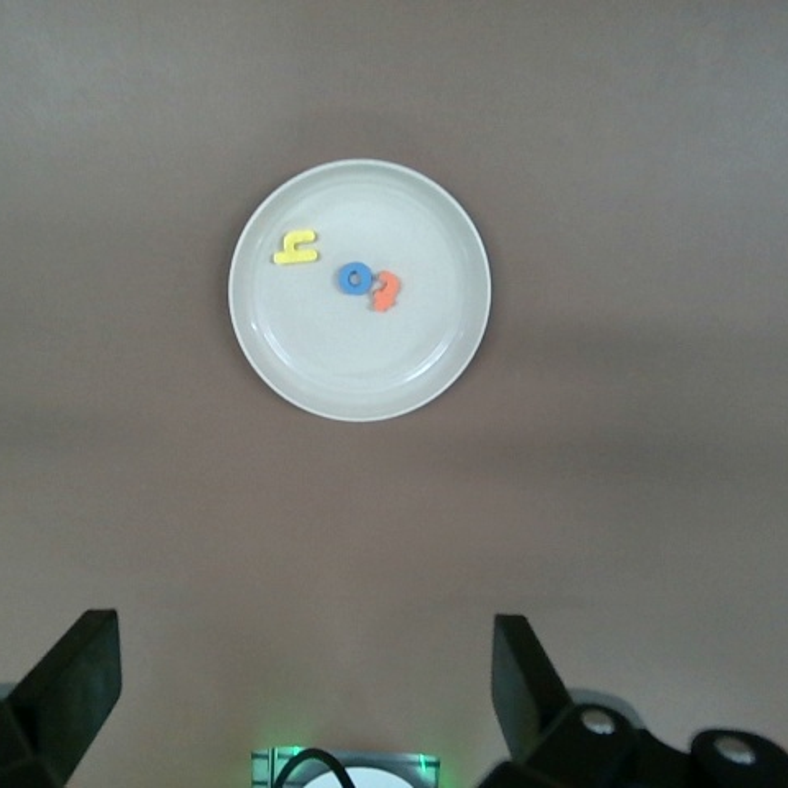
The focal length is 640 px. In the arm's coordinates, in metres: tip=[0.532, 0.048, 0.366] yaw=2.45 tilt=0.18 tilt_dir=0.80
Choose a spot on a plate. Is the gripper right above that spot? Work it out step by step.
Plate: pixel (347, 360)
Going straight down, the gripper lands at: (341, 339)
Offset right in the picture ≈ 0.004 m
Offset up in the picture ≈ -0.017 m
Picture right, in the arm's axes = (cos(yaw), sin(yaw)) = (cos(2.45), sin(2.45)) = (-0.770, 0.638)
Picture up, in the arm's axes = (-sin(yaw), cos(yaw)) = (-0.638, -0.770)
Move = offset right × picture right + offset up × picture up = 0.004 × (-0.770, 0.638) + (-0.017) × (-0.638, -0.770) = (0.008, 0.016) m
Goal = tip + move = (0.532, 0.048) + (0.008, 0.016) = (0.540, 0.064) m
Distance to move = √(0.008² + 0.016²) = 0.018 m
Lined up (within 0.02 m)? 0.018 < 0.02, so yes
